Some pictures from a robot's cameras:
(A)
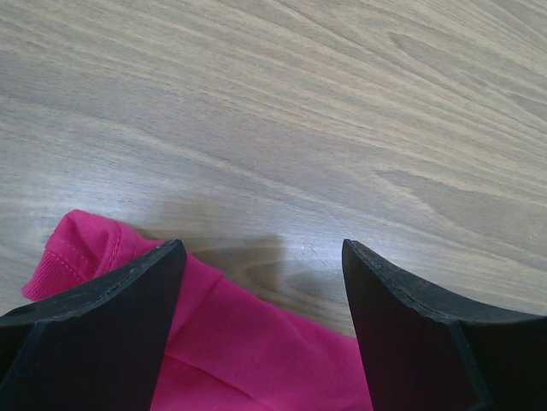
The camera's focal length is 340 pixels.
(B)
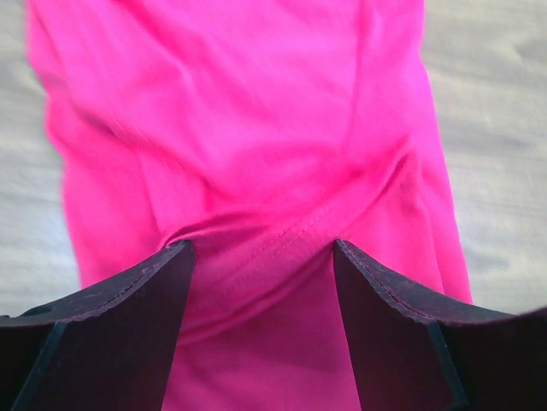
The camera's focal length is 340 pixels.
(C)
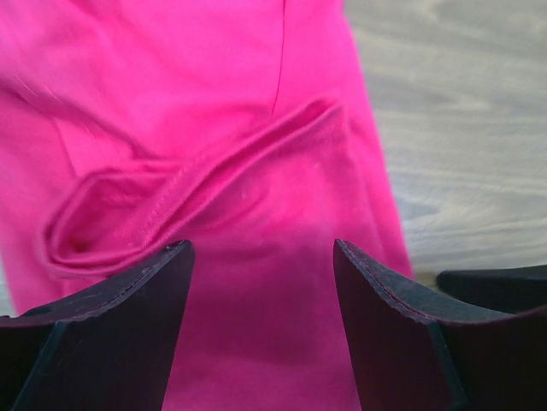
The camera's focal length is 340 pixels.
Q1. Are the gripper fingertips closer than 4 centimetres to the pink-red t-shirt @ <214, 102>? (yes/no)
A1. No

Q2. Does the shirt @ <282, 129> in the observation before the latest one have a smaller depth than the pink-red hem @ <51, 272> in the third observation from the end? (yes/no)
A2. No

